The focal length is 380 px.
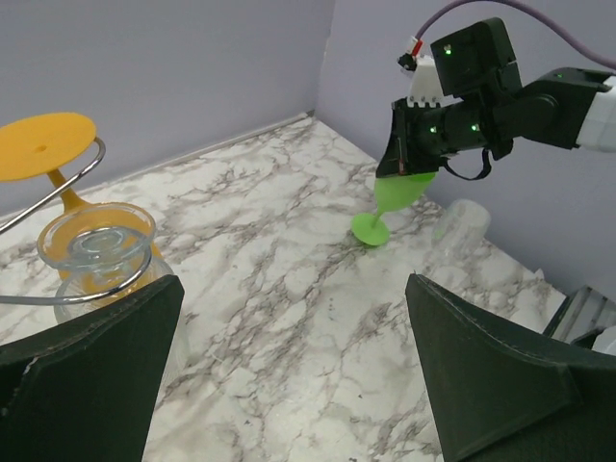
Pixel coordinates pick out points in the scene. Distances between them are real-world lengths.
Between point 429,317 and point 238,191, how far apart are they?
664 millimetres

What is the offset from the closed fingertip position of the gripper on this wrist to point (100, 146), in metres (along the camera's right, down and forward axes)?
(-0.136, -0.079, 0.104)

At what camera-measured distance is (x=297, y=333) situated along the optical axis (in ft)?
1.844

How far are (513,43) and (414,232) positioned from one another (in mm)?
369

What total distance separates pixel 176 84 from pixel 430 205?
1.868 feet

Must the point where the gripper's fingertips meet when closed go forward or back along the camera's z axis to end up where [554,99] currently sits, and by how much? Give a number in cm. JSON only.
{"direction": "forward", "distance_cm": 20.0}

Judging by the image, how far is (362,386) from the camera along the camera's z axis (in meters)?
0.523

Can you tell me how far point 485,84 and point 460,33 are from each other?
5.7 centimetres

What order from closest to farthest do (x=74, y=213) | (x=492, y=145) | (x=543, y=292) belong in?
1. (x=74, y=213)
2. (x=492, y=145)
3. (x=543, y=292)

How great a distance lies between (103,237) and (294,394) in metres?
0.375

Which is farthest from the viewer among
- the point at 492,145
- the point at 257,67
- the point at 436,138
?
the point at 257,67

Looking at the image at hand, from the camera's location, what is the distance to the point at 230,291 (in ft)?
1.936

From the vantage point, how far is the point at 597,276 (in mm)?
702

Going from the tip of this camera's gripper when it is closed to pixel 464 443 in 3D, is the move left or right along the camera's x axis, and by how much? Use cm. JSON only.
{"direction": "right", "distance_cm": 4.6}

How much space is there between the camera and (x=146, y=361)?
0.118m

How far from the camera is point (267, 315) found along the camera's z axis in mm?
573

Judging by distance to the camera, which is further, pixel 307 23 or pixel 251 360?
pixel 307 23

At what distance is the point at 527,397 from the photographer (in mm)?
67

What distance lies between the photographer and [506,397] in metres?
0.075

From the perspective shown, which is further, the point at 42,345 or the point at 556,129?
the point at 556,129

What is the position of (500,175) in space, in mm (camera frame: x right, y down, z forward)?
(379, -120, 748)

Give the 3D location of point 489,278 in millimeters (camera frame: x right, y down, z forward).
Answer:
(337, 81, 709)

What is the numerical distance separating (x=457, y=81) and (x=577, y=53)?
1.083 ft

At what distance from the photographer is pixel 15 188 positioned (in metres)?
0.604

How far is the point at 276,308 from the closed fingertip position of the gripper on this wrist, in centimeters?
44.7

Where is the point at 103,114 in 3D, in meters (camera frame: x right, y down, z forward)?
(-0.348, -0.204, 0.626)

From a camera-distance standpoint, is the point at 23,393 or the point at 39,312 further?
the point at 39,312
